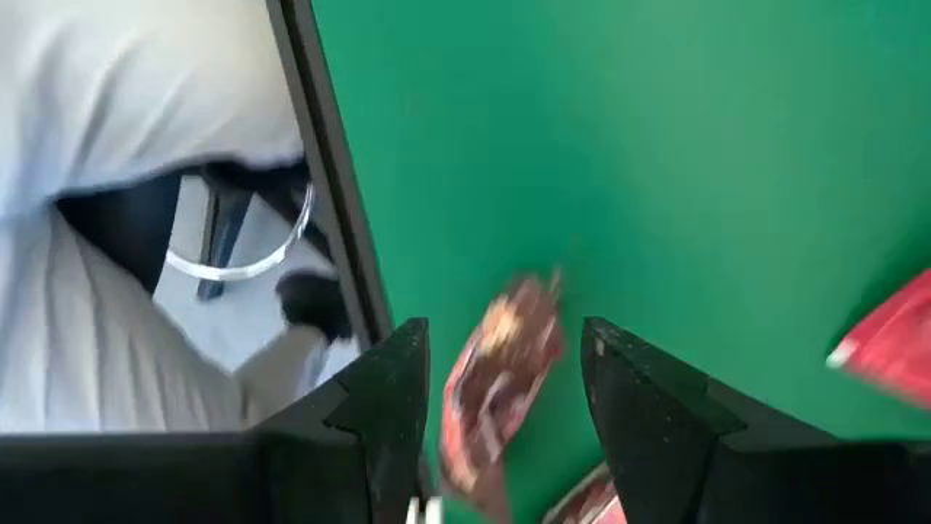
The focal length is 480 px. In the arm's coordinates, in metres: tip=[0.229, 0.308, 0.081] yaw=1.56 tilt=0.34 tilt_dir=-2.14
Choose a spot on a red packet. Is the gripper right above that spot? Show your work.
Red packet: pixel (883, 350)
Where the gripper would land: (550, 271)
Gap right in the picture ≈ 0.112 m
Gap up in the picture ≈ -0.021 m
Picture right, in the arm's axes = (cos(yaw), sin(yaw)) = (cos(1.56), sin(1.56)) = (0.011, 1.000)
Picture up, in the arm's axes = (-sin(yaw), cos(yaw)) = (-1.000, 0.011)
Move = gap right × picture right + gap up × picture up = 0.112 × (0.011, 1.000) + (-0.021) × (-1.000, 0.011) = (0.022, 0.112) m
New position = tip + move = (0.229, 0.308) + (0.022, 0.112) = (0.251, 0.420) m
Distance to move = √(0.022² + 0.112²) = 0.114 m
Lined up (within 0.02 m)? 0.114 ≥ 0.02, so no
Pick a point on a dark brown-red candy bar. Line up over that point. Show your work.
Dark brown-red candy bar: pixel (512, 350)
Where the gripper would land: (550, 271)
Gap right in the picture ≈ -0.010 m
Gap up in the picture ≈ -0.025 m
Picture right, in the arm's axes = (cos(yaw), sin(yaw)) = (cos(1.56), sin(1.56)) = (0.011, 1.000)
Picture up, in the arm's axes = (-sin(yaw), cos(yaw)) = (-1.000, 0.011)
Move = gap right × picture right + gap up × picture up = -0.010 × (0.011, 1.000) + (-0.025) × (-1.000, 0.011) = (0.025, -0.010) m
New position = tip + move = (0.229, 0.308) + (0.025, -0.010) = (0.254, 0.298) m
Distance to move = √(0.025² + (-0.010)²) = 0.027 m
Lined up already (within 0.02 m)? 0.027 ≥ 0.02, so no
